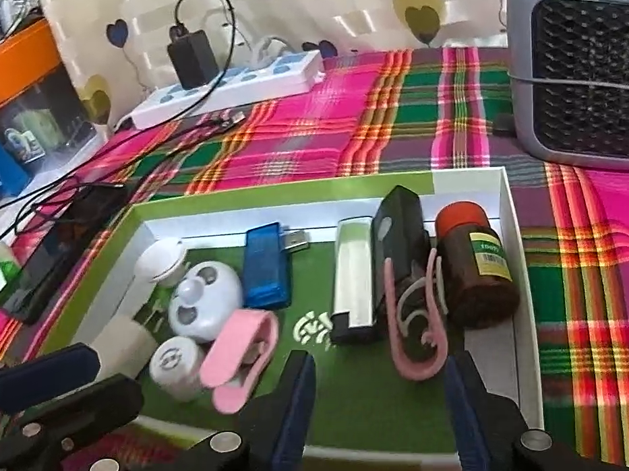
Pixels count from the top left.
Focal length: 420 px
To swap the grey fan heater and the red cap at pixel <455, 215>, which way should someone at the camera slide the grey fan heater, left or right?
1. right
2. left
Answer: 2
Picture this frame reflected across its vertical center line. On which side of the red cap at pixel <455, 215>, left or right, does the grey fan heater land?
1. right
2. left
Answer: 2
Seen from the camera, does reaching the brown bottle at pixel <481, 290> from its right put the hand between the pink clip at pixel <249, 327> and the brown bottle at pixel <481, 290>?
1. yes
2. no
Answer: 2
